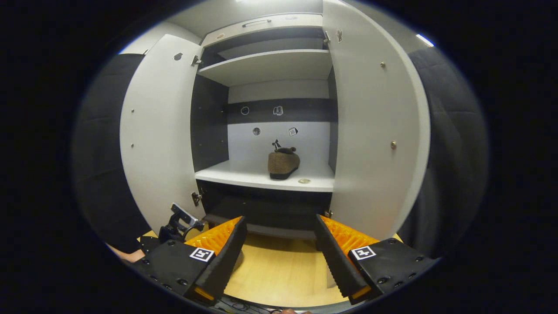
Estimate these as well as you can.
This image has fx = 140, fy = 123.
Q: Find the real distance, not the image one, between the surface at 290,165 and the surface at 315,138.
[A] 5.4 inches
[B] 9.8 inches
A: [B] 9.8 inches
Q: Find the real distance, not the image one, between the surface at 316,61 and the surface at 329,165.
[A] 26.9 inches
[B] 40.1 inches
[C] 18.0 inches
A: [C] 18.0 inches
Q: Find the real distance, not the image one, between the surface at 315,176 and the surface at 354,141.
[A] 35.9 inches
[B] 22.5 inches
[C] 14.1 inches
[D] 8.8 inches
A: [D] 8.8 inches
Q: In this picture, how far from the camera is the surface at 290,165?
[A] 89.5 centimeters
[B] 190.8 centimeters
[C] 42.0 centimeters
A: [C] 42.0 centimeters
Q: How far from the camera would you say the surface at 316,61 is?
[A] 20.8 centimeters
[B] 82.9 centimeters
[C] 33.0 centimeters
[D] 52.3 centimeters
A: [C] 33.0 centimeters
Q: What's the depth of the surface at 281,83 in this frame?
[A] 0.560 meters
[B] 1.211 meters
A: [A] 0.560 meters
